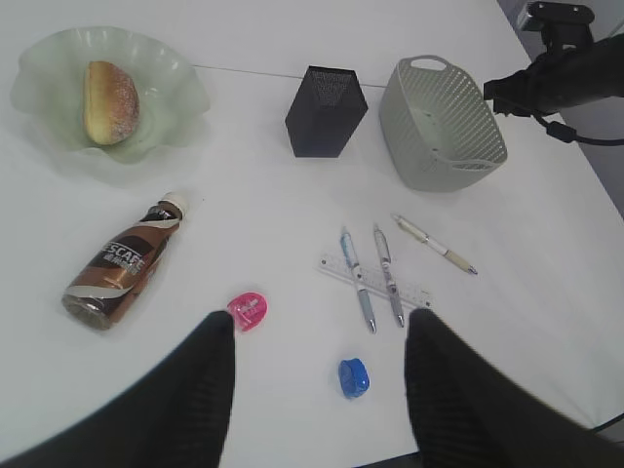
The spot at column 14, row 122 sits 22.5 inches from the camera.
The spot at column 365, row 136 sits 30.2 inches from the camera.
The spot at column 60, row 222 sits 20.8 inches from the camera.
